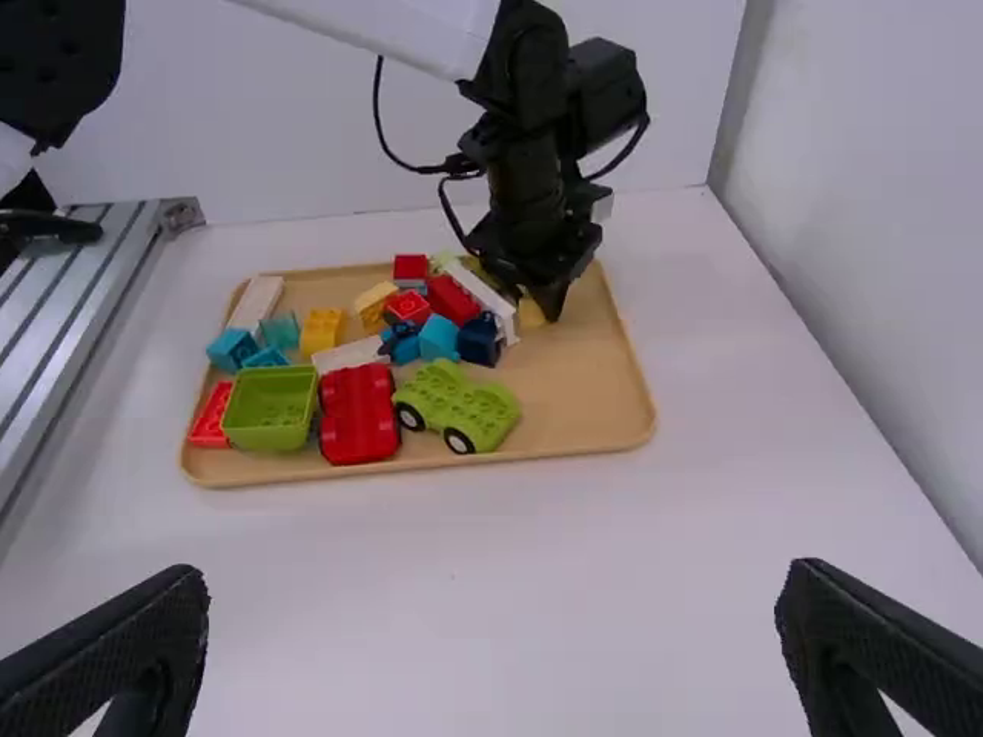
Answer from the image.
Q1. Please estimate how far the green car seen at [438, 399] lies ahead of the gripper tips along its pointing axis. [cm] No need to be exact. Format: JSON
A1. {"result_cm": 36}

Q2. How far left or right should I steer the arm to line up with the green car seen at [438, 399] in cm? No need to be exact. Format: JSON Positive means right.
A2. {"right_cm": -5}

